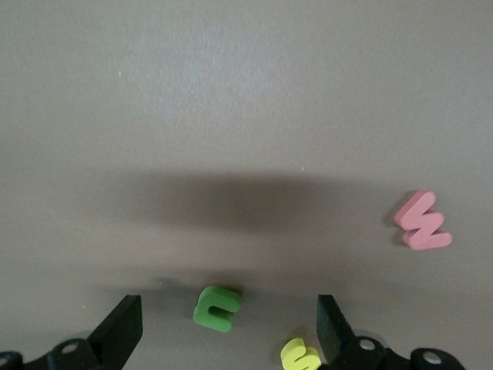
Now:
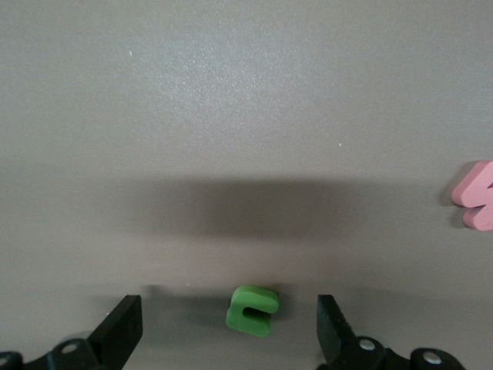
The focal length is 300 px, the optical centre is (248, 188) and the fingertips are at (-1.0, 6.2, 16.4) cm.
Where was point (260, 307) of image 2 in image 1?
[224, 306]
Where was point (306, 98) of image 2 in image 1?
[283, 111]
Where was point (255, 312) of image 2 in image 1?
[219, 310]
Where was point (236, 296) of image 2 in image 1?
[204, 295]
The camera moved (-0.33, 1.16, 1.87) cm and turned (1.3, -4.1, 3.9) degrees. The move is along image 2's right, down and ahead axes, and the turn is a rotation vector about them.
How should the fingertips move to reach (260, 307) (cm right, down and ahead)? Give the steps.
Same point in image 1: (224, 306)
Lens distortion: small
Corrected for the turn = (224, 306) rotated by (-1.3, 4.1, -3.9) degrees = (254, 314)
Parallax in y = 314 - 307 = 7 px, too small to triangulate
Depth by eye ≈ 15.8 cm
Right of the camera = (x - centre x) × depth / focal length = (260 - 248) × 15.8 / 300 = 0.6 cm
Down from the camera = (y - centre y) × depth / focal length = (307 - 188) × 15.8 / 300 = 6.3 cm
Offset = (right, down, depth) - fingertips = (0.6, 6.3, 15.8) - (-1.0, 6.2, 16.4) = (1.6, 0.1, -0.6) cm
Between the fingers? yes
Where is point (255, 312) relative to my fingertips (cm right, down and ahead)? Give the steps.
Same point in image 1: (219, 310)
Lens distortion: small
Corrected for the turn = (219, 310) rotated by (-1.3, 4.1, -3.9) degrees = (249, 319)
Parallax in y = 319 - 312 = 7 px, too small to triangulate
Depth by eye ≈ 16.5 cm
Right of the camera = (x - centre x) × depth / focal length = (255 - 248) × 16.5 / 300 = 0.4 cm
Down from the camera = (y - centre y) × depth / focal length = (312 - 188) × 16.5 / 300 = 6.8 cm
Offset = (right, down, depth) - fingertips = (0.4, 6.8, 16.5) - (-1.0, 6.2, 16.4) = (1.4, 0.6, 0.1) cm
Between the fingers? yes
